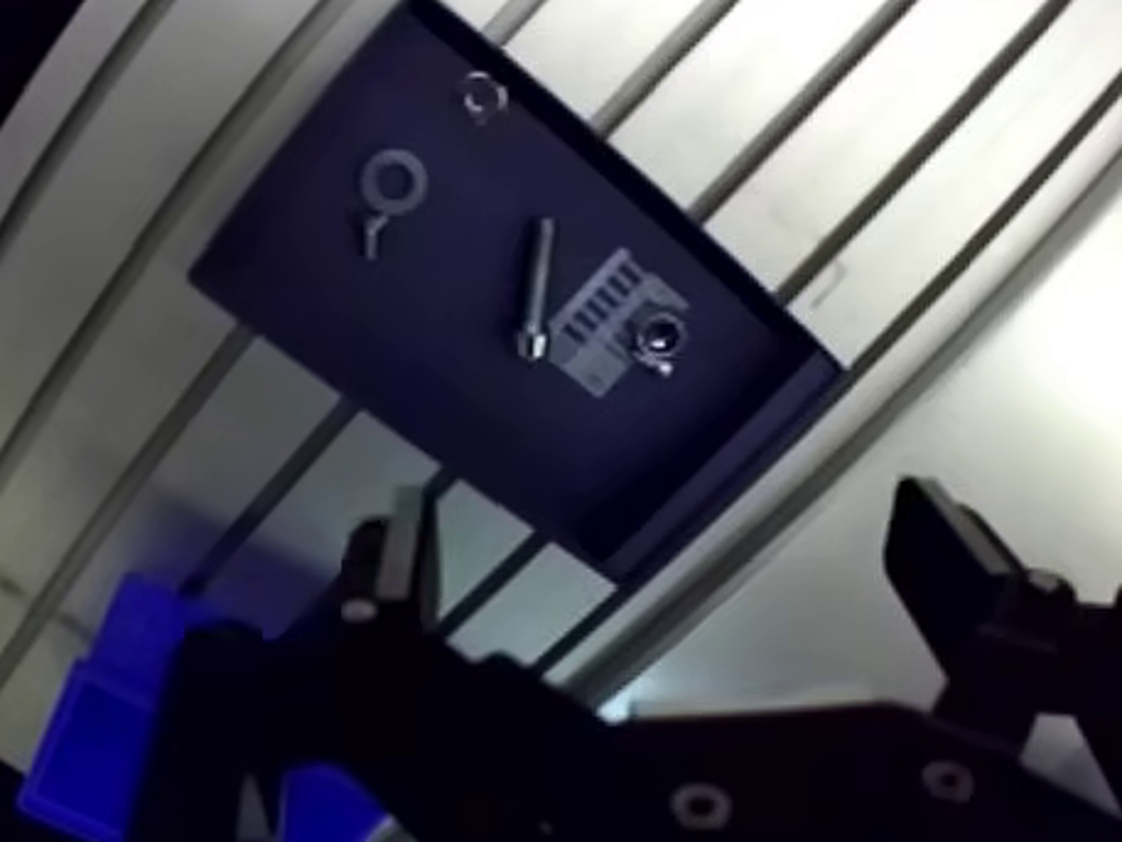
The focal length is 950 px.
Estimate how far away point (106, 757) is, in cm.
39.6
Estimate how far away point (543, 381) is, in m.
0.36
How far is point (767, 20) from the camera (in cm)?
31.1
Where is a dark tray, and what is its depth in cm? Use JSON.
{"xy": [619, 465], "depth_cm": 37.9}
